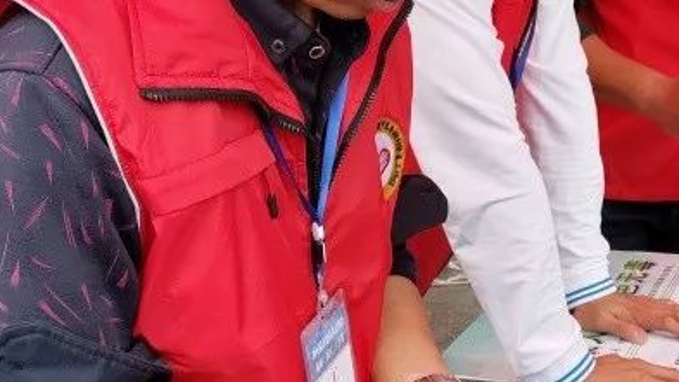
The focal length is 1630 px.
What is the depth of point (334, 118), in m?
1.208
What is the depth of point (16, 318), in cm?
101.8
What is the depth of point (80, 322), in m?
1.033
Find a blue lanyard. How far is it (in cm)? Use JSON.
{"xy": [323, 184], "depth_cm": 119.3}
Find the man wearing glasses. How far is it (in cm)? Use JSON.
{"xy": [230, 216], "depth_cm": 109.2}
